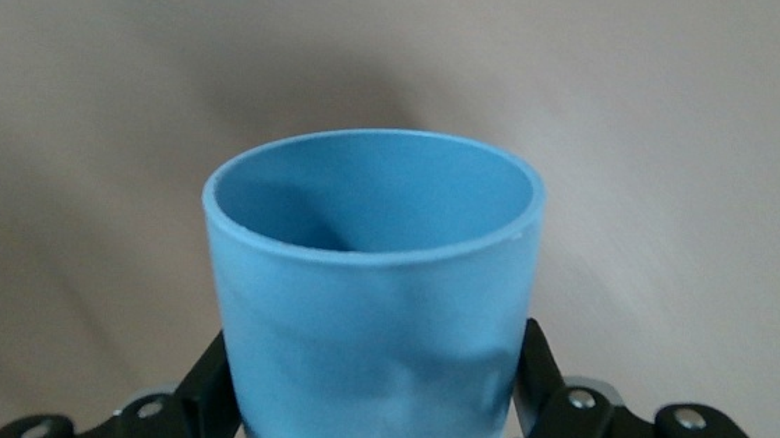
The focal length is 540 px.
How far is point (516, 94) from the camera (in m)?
0.234
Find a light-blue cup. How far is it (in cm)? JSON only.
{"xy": [353, 355], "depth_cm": 10.2}
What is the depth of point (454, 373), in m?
0.109
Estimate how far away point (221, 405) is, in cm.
13.0
